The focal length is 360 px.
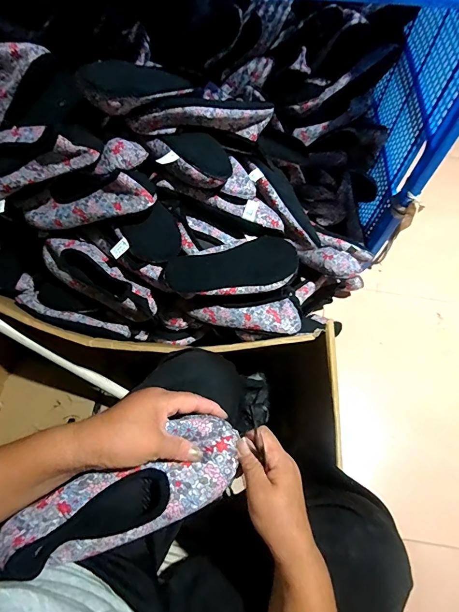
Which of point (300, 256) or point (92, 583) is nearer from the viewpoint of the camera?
point (92, 583)

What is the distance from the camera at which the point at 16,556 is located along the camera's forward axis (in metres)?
0.324

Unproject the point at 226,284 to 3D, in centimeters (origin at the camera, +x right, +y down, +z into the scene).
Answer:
(-0.5, -3.7, 61.0)

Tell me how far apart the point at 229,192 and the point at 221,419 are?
39.7cm

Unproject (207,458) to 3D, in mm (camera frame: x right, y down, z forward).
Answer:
(-23, 156, 366)

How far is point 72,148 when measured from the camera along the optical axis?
0.533m

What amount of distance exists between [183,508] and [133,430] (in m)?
0.098

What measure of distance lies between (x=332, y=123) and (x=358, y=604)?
0.923 meters

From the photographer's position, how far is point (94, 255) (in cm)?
64.2

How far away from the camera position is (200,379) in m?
0.473

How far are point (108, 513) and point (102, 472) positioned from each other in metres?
0.044

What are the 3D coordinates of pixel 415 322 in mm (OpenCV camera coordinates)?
(532, 46, 1019)

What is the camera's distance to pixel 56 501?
351 millimetres

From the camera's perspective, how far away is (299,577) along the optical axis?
1.080 feet

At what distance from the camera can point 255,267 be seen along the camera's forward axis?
0.631 meters

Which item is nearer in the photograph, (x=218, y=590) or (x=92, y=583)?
(x=92, y=583)

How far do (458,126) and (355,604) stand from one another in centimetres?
72.9

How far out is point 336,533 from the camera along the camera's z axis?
1.237 feet

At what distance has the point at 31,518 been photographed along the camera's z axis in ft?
1.168

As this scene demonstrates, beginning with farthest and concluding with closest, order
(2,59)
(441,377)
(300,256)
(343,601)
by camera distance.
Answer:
(441,377)
(300,256)
(2,59)
(343,601)

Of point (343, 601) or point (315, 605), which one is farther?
point (343, 601)

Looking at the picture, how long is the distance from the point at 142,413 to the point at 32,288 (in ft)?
1.875

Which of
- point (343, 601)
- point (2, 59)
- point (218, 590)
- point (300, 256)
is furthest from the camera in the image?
point (300, 256)
